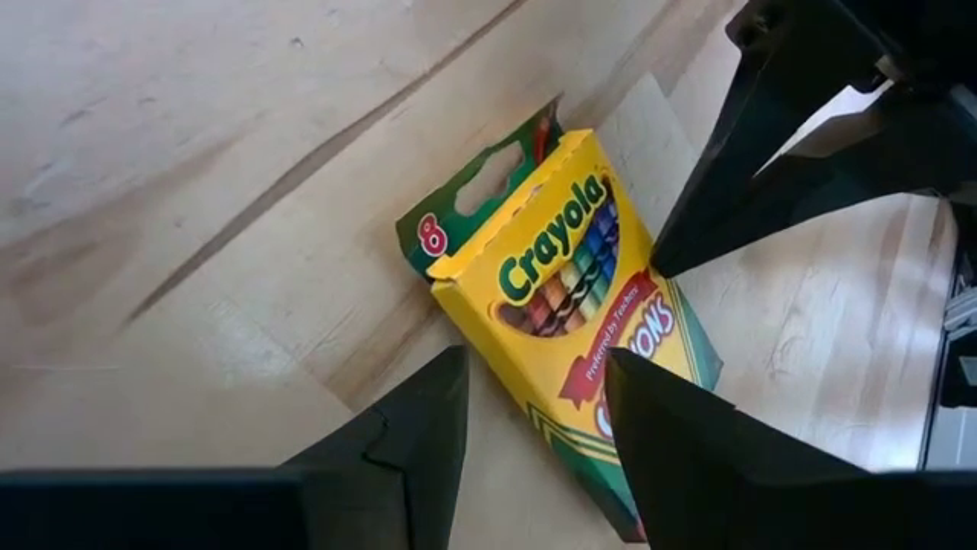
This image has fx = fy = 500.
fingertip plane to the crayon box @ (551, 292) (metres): 0.022
